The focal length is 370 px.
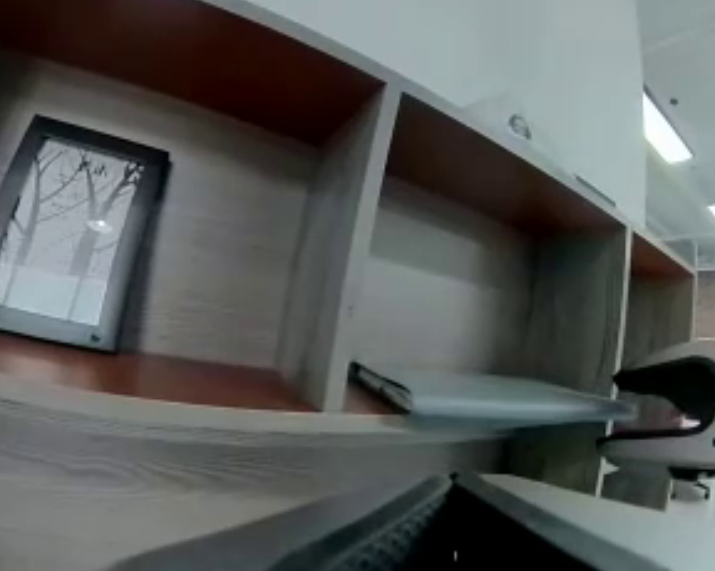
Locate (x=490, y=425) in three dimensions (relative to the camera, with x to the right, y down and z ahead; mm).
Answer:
(87, 97, 234)

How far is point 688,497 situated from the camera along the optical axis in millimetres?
2022

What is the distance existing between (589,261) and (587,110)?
332 millimetres

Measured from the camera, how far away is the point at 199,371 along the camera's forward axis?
0.26 metres

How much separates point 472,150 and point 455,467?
342 millimetres

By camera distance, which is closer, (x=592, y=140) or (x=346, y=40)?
(x=346, y=40)

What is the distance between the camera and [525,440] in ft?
1.36

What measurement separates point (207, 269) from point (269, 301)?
0.06m

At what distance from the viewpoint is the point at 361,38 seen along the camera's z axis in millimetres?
357

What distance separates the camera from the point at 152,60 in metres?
0.24

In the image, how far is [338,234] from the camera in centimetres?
23.8

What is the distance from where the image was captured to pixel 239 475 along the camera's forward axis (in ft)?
1.00

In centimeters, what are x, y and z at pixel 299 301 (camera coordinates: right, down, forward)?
(-4.4, 1.2, 28.6)

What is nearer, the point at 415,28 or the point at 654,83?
the point at 415,28

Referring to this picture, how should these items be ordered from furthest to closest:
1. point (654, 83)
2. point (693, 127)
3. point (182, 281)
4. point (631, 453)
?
point (693, 127)
point (654, 83)
point (182, 281)
point (631, 453)

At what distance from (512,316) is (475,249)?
10.2 centimetres

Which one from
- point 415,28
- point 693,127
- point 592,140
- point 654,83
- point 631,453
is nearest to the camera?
point 631,453

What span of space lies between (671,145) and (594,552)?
2579 millimetres

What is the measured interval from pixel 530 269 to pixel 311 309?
325 mm

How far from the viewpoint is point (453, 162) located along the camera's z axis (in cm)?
31.1

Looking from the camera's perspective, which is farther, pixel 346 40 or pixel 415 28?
pixel 415 28

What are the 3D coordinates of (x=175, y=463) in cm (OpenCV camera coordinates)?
(-15.2, 14.1, 28.6)

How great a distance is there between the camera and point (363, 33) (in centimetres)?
35.9
